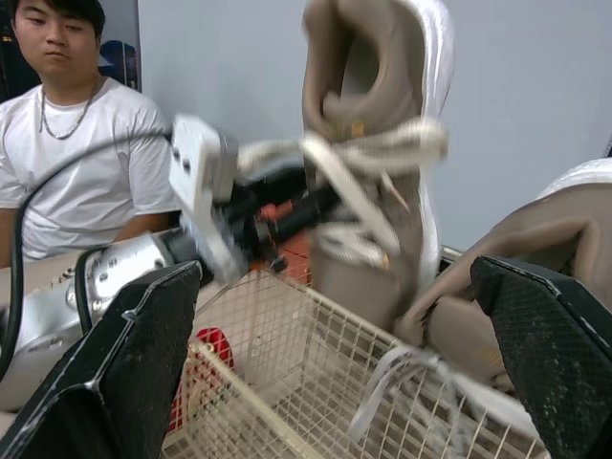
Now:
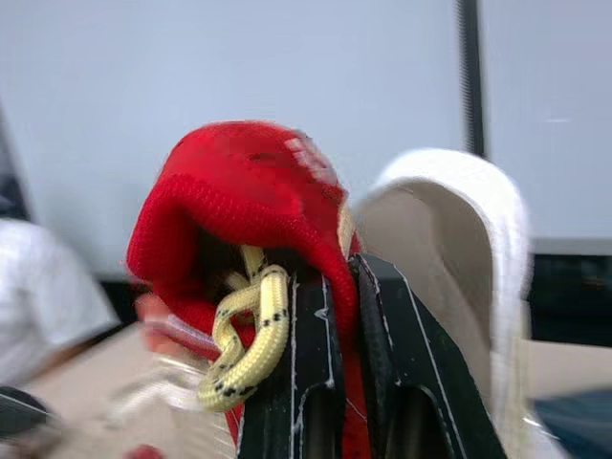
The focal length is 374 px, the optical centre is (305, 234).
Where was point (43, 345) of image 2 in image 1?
[132, 210]
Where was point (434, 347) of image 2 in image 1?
on the gripper
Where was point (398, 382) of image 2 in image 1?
on the gripper
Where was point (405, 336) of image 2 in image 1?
on the gripper
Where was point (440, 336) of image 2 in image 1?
on the gripper
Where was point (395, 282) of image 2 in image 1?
on the gripper
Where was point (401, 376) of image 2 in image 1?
on the gripper
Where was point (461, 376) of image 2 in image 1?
on the gripper
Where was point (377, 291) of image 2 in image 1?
on the gripper
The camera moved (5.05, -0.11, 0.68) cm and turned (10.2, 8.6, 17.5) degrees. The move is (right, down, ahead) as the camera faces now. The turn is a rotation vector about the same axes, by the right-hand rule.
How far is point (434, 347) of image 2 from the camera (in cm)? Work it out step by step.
Match in image 1: it moves with the camera, so can't triangulate
Depth: about 6.3 cm
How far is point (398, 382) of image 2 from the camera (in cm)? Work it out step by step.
Match in image 1: it moves with the camera, so can't triangulate
Depth: about 5.8 cm
